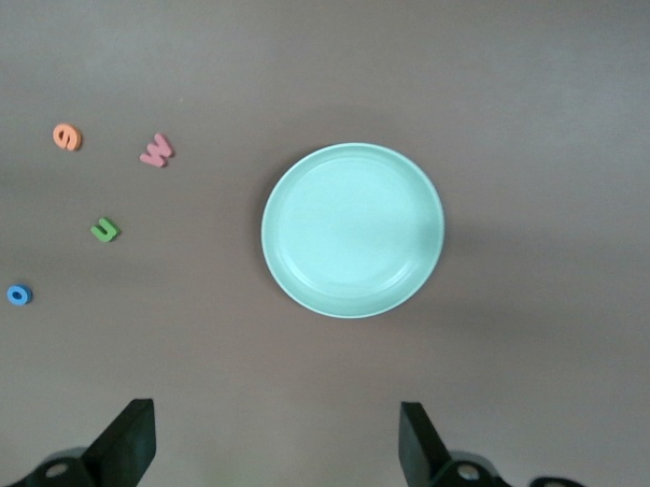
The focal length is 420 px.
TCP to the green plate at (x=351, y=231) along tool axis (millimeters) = 318
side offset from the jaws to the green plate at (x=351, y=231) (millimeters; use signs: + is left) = -63
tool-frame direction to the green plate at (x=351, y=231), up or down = up
